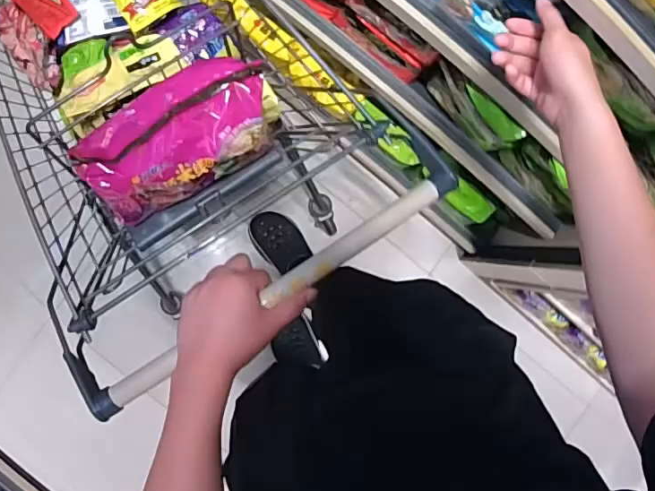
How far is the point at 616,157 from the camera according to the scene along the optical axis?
18.22 inches

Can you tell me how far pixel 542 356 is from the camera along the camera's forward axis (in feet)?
5.010

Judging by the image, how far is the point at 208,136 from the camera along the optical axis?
2.235 feet

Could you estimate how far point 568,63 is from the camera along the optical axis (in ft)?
1.616

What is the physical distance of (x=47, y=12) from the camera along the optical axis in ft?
2.622

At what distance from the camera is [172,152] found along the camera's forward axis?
2.199 feet

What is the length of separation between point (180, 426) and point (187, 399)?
28mm

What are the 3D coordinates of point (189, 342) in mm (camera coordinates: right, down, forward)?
(-140, 100, 544)

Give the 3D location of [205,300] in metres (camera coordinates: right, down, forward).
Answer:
(-0.127, 0.059, 0.567)

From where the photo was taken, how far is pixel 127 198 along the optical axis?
2.283ft

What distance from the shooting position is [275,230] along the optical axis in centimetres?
144.4

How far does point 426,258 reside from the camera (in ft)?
5.325

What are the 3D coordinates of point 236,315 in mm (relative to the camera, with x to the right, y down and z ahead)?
(-92, 72, 557)
